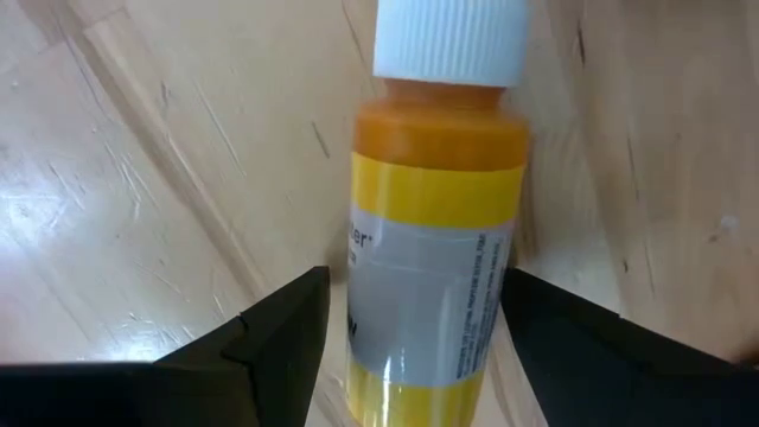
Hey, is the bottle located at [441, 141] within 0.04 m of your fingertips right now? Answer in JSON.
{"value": false}
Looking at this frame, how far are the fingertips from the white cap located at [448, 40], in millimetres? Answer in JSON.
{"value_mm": 67}
